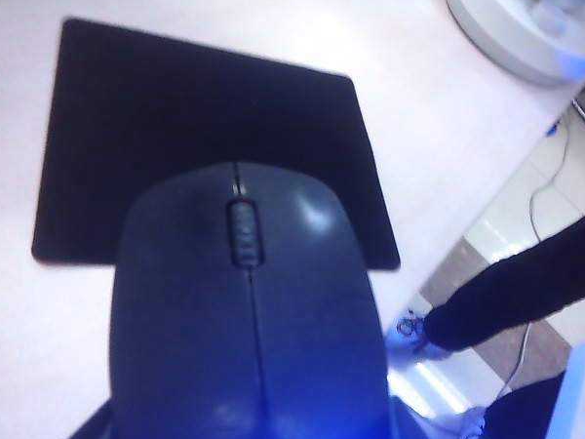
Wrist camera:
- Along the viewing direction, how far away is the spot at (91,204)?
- 243 millimeters.
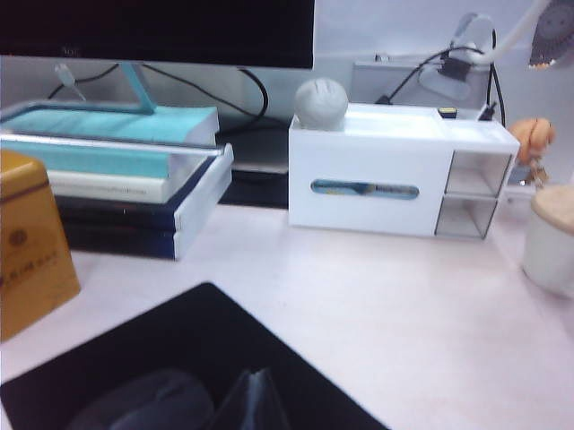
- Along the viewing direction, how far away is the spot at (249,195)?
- 567 millimeters.
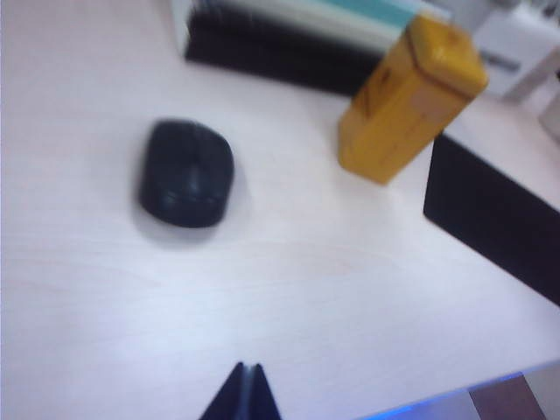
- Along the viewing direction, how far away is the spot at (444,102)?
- 320 millimeters.
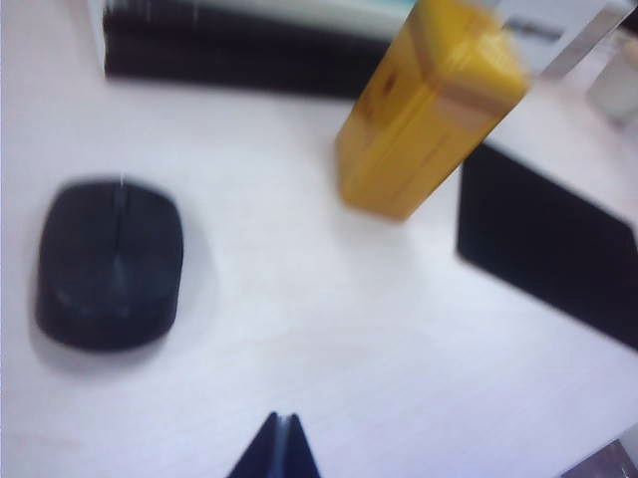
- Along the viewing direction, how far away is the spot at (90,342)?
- 191 millimeters.
